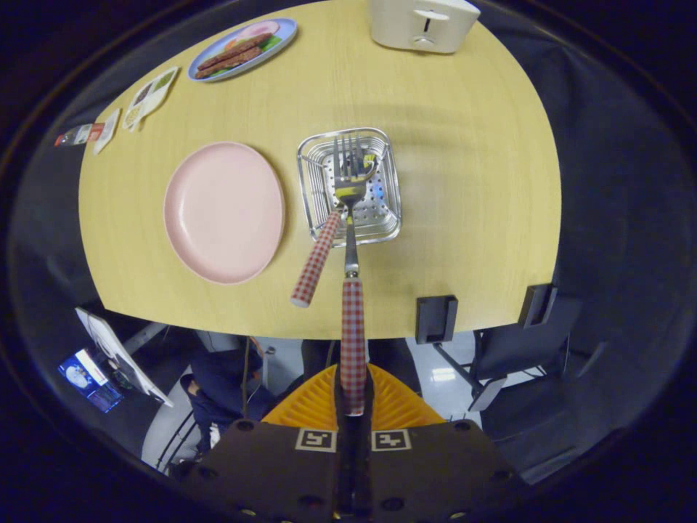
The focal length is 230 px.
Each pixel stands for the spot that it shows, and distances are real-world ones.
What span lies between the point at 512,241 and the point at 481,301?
0.352 ft

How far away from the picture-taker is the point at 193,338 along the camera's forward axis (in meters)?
1.41

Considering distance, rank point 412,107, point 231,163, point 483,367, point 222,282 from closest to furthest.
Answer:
1. point 412,107
2. point 231,163
3. point 222,282
4. point 483,367

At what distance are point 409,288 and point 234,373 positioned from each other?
1127mm

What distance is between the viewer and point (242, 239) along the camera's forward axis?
28.4 centimetres

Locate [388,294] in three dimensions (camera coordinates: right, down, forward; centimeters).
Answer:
(5.2, 4.9, 29.9)

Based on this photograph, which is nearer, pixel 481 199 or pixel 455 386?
pixel 481 199

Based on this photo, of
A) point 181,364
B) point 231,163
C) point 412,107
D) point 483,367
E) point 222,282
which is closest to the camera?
point 412,107

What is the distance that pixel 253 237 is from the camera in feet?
0.92

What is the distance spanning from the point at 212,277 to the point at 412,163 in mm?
310

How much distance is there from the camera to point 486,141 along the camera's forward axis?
21.9 centimetres

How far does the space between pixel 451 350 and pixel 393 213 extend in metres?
1.30

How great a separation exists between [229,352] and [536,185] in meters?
1.50

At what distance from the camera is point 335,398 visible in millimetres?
93

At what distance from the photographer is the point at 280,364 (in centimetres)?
132.7

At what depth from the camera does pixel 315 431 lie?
6.1cm

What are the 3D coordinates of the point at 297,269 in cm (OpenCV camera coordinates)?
(-6.6, 1.2, 29.6)

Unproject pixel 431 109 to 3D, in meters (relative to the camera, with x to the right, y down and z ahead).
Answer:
(0.098, -0.216, 0.213)

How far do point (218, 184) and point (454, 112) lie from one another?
0.32 m

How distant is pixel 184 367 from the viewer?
1225mm

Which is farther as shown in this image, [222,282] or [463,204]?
[222,282]

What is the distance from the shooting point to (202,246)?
11.45 inches

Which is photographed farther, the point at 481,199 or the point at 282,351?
the point at 282,351
